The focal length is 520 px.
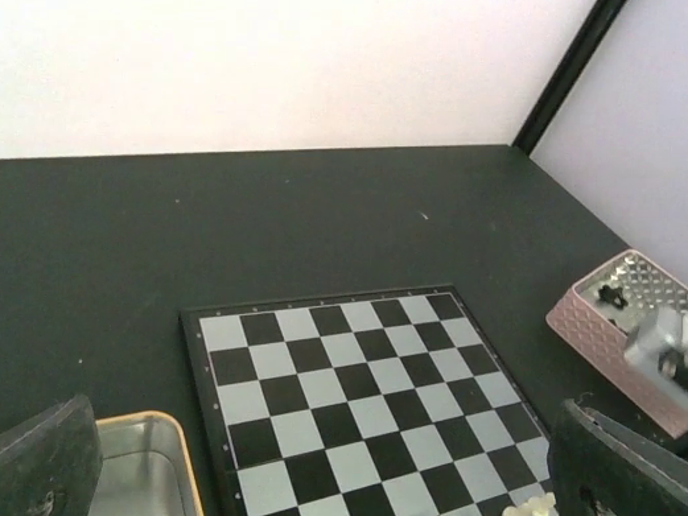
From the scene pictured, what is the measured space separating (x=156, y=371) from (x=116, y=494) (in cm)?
9.3

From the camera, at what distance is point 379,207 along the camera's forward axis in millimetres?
632

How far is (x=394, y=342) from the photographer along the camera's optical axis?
45.7 centimetres

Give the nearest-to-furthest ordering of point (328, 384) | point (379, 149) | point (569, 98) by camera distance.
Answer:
point (328, 384) → point (379, 149) → point (569, 98)

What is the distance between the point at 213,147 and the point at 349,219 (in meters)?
0.201

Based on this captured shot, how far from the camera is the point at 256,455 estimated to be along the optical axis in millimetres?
345

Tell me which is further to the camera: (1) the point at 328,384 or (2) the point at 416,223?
(2) the point at 416,223

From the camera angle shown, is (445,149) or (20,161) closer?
(20,161)

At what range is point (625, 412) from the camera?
502 millimetres

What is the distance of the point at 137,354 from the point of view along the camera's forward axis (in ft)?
1.281

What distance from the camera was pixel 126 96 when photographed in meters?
0.545

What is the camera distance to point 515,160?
33.25 inches

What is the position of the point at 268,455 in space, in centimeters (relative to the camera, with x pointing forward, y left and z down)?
(34.8, 5.1, 13.4)

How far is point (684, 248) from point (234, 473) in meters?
0.703

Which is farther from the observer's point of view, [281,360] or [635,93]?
[635,93]

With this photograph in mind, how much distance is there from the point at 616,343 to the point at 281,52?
18.75 inches

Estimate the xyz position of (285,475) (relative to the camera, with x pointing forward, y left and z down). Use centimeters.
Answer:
(34.1, 3.9, 14.4)

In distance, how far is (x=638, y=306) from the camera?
636 mm

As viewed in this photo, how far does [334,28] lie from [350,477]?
1.609ft

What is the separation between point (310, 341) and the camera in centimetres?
43.1

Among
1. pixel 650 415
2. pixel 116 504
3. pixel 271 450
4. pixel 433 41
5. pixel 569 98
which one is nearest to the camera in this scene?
pixel 116 504

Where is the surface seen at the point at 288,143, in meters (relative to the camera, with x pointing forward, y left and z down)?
(0.697, 0.075, -0.155)

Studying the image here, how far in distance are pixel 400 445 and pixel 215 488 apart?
5.36 inches
